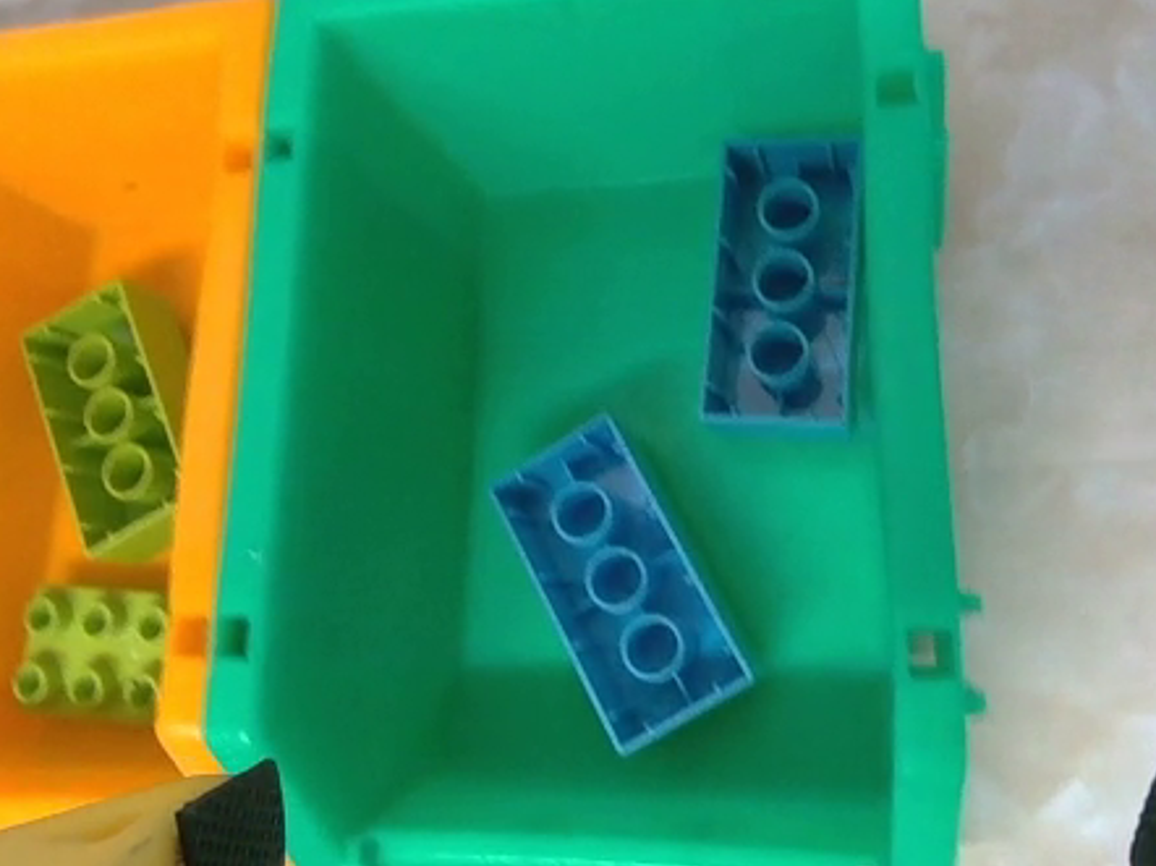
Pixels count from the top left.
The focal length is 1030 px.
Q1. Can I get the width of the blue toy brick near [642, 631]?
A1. It measures about 3.1 centimeters.

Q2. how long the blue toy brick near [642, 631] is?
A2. Estimated 6.5 centimeters.

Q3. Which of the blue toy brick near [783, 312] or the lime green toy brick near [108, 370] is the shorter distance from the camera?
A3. Closer: the blue toy brick

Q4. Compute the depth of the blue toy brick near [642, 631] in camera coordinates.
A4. It's roughly 21.4 centimeters from the lens.

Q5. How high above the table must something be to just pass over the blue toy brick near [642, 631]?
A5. Its top is 2.8 centimeters up.

